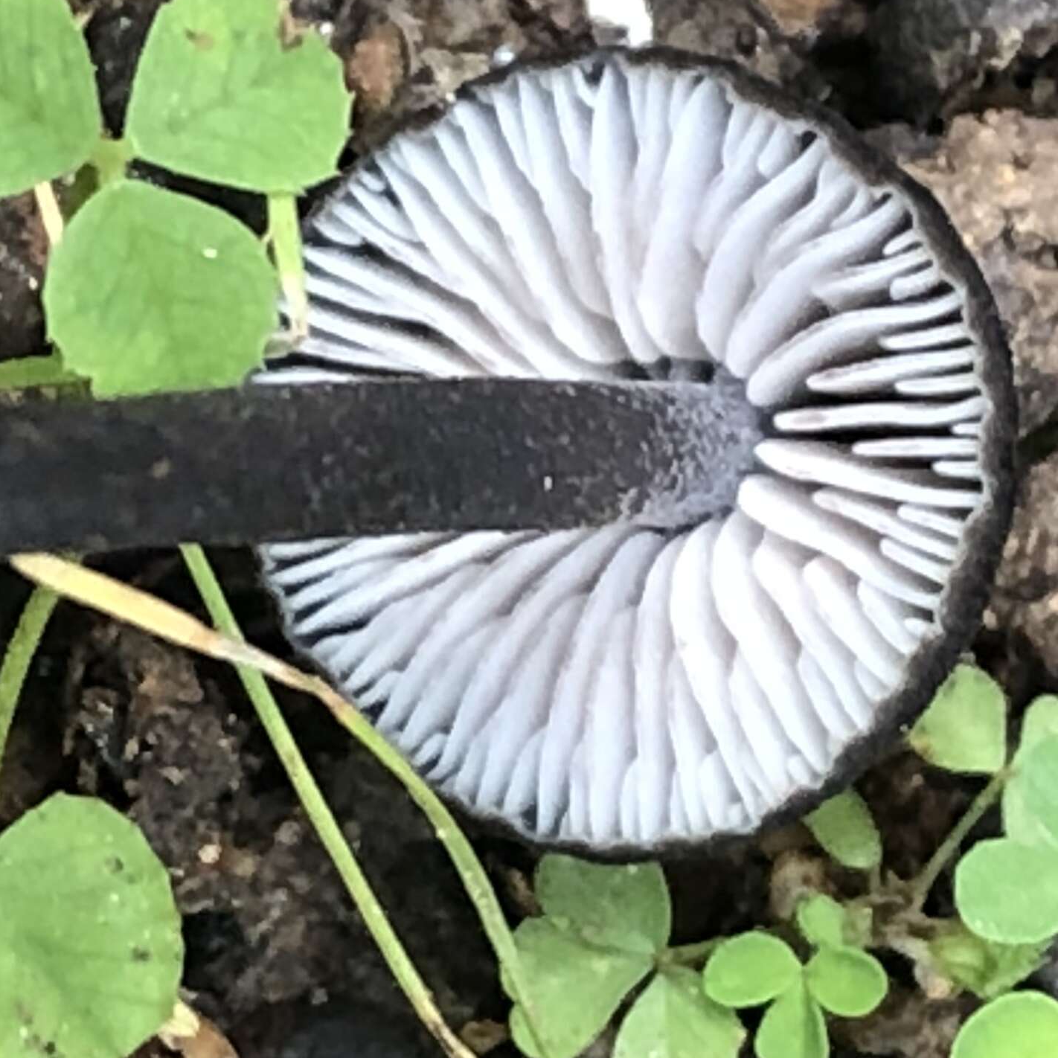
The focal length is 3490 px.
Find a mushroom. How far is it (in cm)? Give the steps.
Location: (669, 300)
Edges: (652, 56), (669, 842)
Apparent size = sqrt((669 - 652)^2 + (842 - 56)^2) = 786 px
Real size: about 2.6 cm
Depth = focal length * real size / apparent size = 3490 * 2.6 / 786 = 11.5 cm
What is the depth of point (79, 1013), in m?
0.113
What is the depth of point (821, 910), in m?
0.120
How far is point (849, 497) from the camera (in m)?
0.114
